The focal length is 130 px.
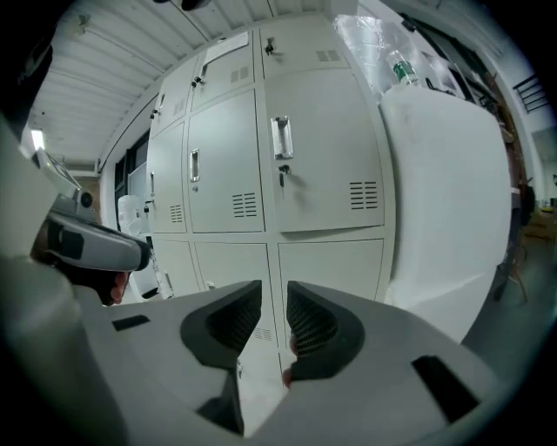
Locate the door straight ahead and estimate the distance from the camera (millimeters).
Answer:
(326, 149), 267 millimeters

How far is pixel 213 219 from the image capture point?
1.237ft

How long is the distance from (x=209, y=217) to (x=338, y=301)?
0.40 metres

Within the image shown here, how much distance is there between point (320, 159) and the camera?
0.27 m

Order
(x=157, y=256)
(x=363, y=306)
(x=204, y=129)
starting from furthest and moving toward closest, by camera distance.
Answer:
(x=157, y=256) > (x=204, y=129) > (x=363, y=306)

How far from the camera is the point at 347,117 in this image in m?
0.25

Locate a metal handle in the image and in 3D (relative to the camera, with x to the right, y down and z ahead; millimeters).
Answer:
(280, 138), at (9, -192, 283)

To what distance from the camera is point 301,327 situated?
8.5 centimetres

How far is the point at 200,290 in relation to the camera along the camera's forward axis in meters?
0.43

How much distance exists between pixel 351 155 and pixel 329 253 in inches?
9.41

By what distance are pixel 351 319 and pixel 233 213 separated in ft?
1.15

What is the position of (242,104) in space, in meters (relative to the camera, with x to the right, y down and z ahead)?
(-0.102, -0.339, 0.307)

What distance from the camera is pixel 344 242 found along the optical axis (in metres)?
0.29

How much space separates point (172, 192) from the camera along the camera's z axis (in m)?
0.41

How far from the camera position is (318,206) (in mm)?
286

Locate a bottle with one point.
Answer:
(398, 67)

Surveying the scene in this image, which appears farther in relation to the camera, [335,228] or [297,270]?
[297,270]

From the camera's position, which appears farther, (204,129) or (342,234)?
(204,129)

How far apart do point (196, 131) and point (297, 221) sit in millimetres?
448

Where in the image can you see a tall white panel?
(444, 201)

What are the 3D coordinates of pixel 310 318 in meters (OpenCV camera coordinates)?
(0.023, 0.068, 0.076)
